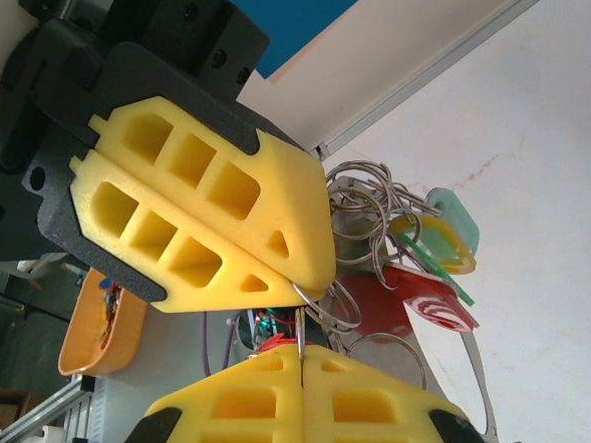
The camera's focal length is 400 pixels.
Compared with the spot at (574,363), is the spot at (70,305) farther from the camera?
Yes
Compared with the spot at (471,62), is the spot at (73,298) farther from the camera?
Yes
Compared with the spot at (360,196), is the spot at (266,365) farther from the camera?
No
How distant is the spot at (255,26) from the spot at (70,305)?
317.7 cm
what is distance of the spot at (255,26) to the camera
13.7 cm
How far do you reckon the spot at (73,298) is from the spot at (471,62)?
303.2 cm
